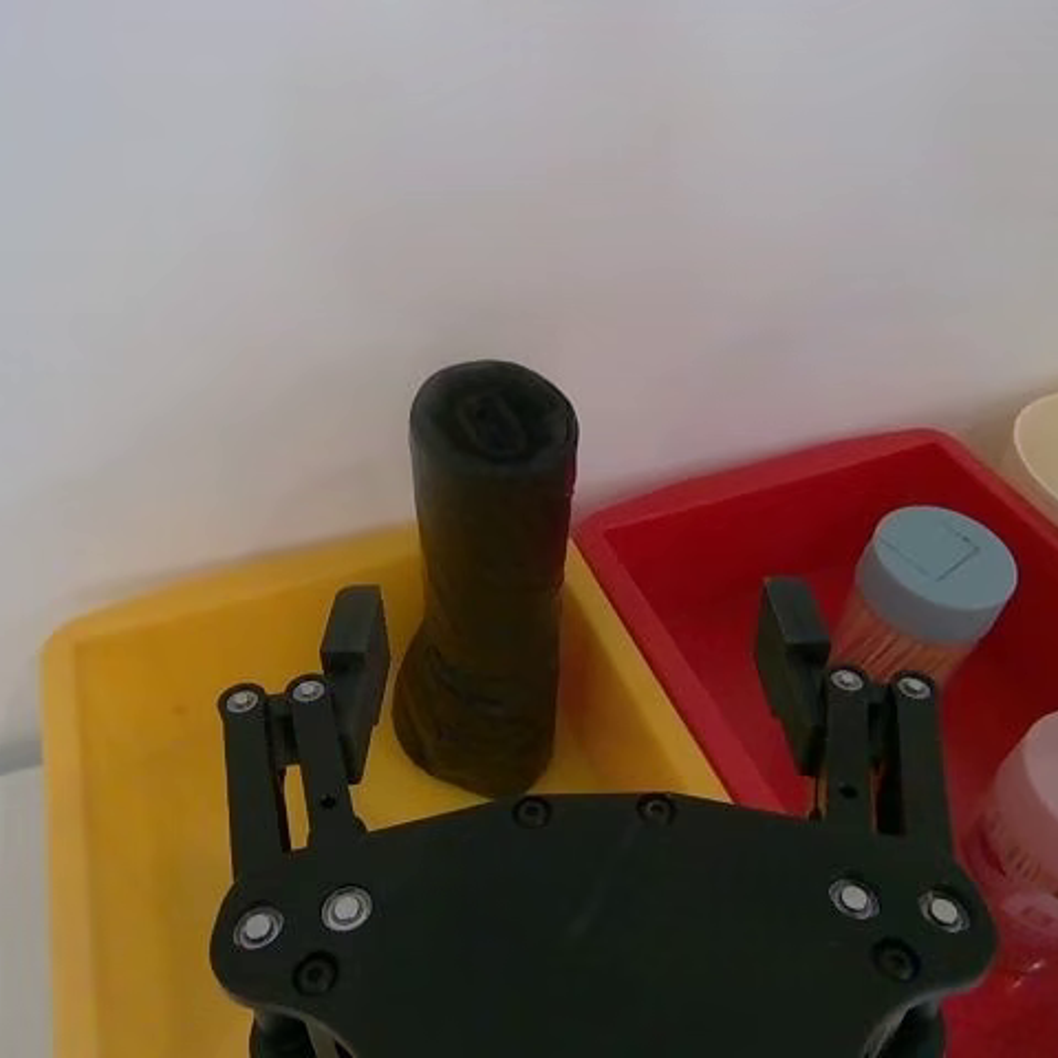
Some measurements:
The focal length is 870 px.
Input: How wide is the roll from the gripper's point of view, in cm?
Output: 4.0
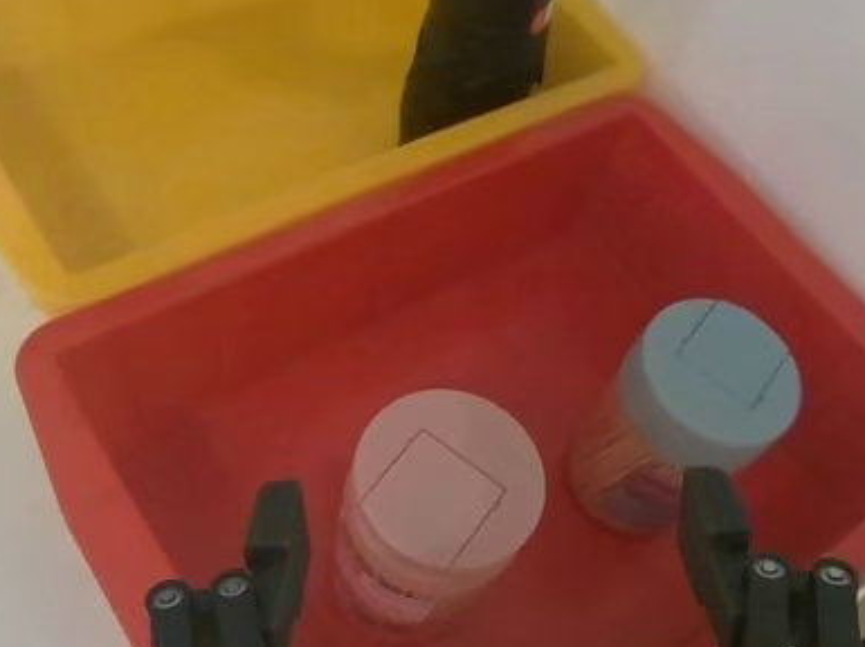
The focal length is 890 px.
Input: How wide is the pink-lidded jar at pixel x=436, y=484 from the gripper's point of view, in cm?
Output: 6.5
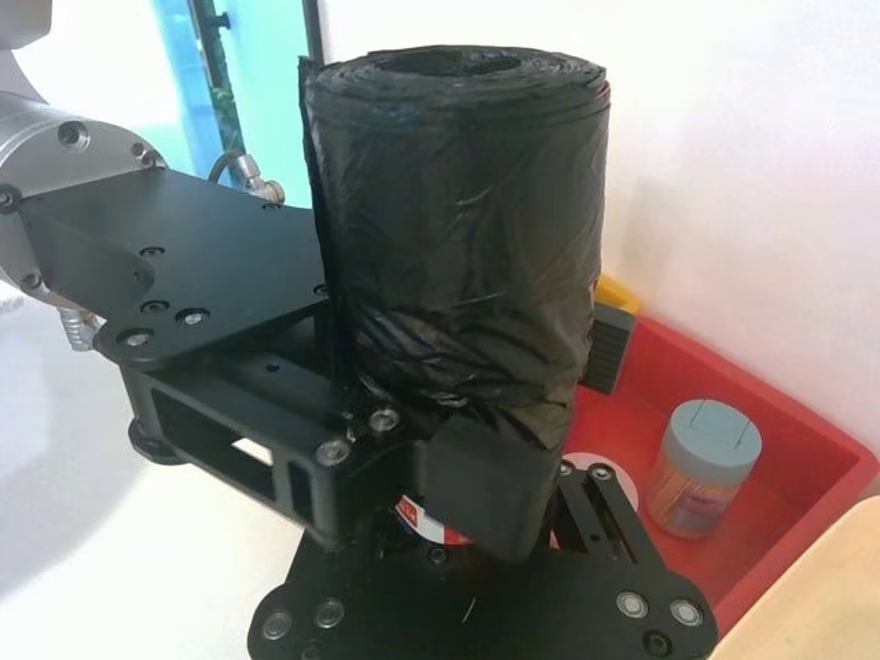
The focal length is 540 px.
Input: How wide is the bag from the gripper's point of view, in cm?
Output: 4.5
